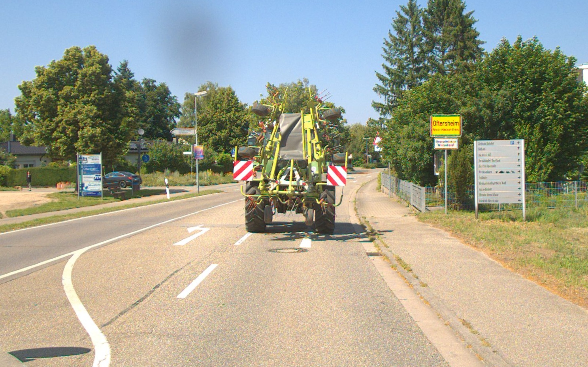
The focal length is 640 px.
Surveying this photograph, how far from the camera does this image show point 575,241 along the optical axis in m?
13.2

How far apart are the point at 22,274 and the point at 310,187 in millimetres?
6615

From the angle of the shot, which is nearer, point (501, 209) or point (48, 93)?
point (501, 209)

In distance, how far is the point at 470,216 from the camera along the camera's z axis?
19.5m

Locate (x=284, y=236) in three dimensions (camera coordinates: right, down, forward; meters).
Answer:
(-0.23, 1.23, 15.70)

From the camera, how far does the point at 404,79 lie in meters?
67.0

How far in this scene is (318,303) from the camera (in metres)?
7.70

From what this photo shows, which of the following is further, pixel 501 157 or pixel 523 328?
pixel 501 157

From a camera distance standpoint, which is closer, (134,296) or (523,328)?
(523,328)

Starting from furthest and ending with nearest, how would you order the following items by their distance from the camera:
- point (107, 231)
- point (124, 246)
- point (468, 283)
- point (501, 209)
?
point (501, 209), point (107, 231), point (124, 246), point (468, 283)

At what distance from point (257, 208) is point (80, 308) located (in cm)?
849

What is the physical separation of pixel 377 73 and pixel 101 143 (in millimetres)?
36725

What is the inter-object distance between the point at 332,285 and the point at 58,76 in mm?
39239

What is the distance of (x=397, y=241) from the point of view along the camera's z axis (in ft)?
46.3

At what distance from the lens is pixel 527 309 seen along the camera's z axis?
6.99m

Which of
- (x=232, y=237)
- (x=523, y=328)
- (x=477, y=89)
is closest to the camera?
(x=523, y=328)

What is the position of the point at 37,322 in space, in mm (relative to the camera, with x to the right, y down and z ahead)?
(-2608, 1355, 6583)

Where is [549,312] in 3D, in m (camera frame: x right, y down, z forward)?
(2.75, 1.33, 6.83)

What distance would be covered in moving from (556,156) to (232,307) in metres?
20.4

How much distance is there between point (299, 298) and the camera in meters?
7.97

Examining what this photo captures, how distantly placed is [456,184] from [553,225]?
4.60 meters

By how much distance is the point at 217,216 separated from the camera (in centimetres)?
2168

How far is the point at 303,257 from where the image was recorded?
11805mm
